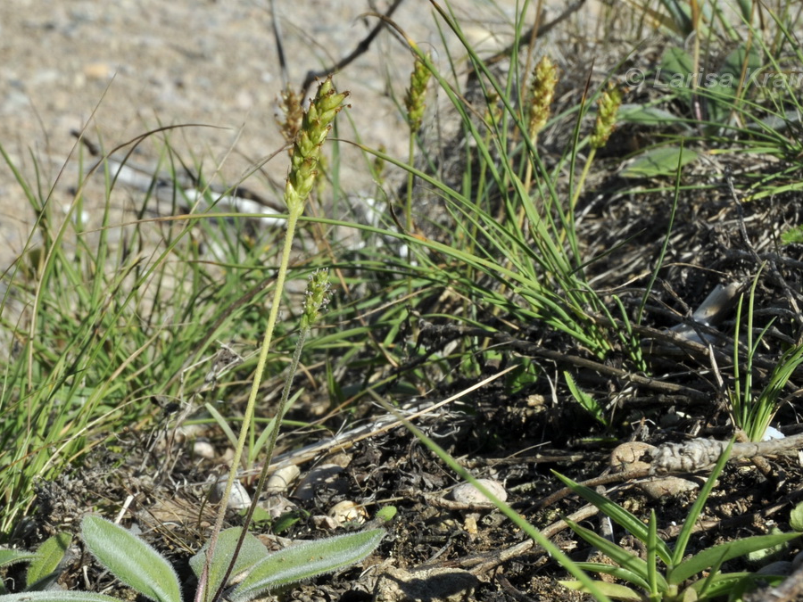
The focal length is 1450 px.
1. Estimate the camera's range to the tall flower stalk seen at 293,210.
0.381 m
2. Measure the small green sprout seen at 671,566 to the plantain plant seen at 169,589, straight line.
0.148 m
3. Now find how far the slender stem seen at 251,408 is from the tall flower stalk seen at 293,210.
0.056 m
4. How far back from the lens is the plantain plant seen at 169,589?
0.435 m
